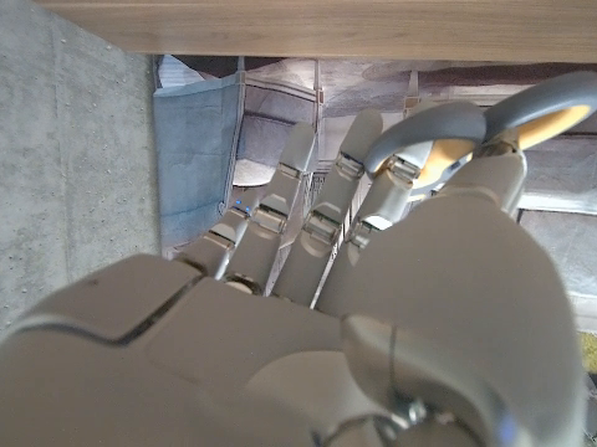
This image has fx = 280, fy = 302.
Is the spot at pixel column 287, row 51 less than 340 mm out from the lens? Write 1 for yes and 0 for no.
0
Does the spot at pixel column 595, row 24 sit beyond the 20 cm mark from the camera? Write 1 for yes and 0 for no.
1
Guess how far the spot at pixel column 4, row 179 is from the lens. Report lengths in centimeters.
47.9 cm.
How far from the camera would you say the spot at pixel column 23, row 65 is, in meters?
0.488 m.
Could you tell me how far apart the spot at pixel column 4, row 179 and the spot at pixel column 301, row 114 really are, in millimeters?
511 mm.
